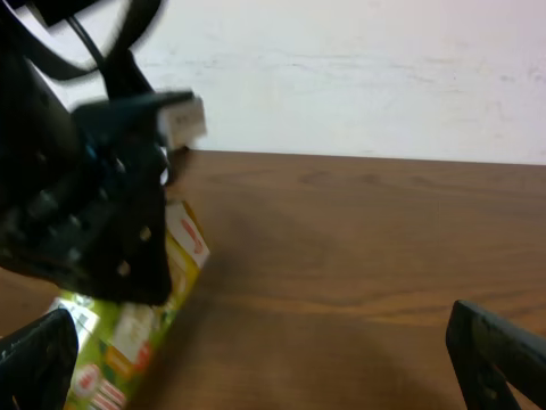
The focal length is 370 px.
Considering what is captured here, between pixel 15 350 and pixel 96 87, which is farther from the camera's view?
pixel 96 87

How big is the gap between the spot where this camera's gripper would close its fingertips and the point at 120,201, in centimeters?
8.8

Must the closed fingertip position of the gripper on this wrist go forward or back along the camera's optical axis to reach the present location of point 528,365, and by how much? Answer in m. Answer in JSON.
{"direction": "back", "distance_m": 0.023}

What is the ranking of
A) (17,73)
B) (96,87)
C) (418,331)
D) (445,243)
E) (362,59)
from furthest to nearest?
(96,87), (362,59), (445,243), (418,331), (17,73)

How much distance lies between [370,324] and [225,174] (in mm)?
313

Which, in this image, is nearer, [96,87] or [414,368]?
[414,368]

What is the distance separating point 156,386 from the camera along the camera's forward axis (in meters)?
0.26

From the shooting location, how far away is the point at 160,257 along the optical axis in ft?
0.68

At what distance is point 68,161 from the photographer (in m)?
0.14

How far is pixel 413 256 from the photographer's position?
1.283 ft

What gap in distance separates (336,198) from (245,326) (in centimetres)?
23.8

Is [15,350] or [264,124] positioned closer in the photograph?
[15,350]

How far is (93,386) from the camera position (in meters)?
0.20

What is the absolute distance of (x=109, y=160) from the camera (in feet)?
0.54

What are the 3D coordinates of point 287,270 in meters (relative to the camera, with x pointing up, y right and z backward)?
(-0.065, 0.014, -0.369)

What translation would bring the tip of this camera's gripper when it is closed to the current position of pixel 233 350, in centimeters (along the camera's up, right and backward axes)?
(-7.9, -2.6, -19.3)

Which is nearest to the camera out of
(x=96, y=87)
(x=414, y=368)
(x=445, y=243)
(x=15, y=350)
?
(x=15, y=350)

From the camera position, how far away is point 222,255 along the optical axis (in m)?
0.39

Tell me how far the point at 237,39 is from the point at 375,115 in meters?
0.24

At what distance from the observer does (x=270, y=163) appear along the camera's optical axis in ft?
1.92

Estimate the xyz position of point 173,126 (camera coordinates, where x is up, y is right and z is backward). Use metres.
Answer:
(0.044, -0.056, -0.206)

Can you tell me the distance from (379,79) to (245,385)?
0.46 meters

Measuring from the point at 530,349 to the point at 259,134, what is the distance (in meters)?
0.56

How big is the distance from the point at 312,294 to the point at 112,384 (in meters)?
0.19

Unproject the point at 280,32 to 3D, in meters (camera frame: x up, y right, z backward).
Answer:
(0.245, 0.010, -0.522)

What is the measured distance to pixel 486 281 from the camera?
1.186ft

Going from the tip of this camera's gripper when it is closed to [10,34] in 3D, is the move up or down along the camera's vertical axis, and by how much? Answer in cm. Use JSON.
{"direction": "up", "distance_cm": 9.6}
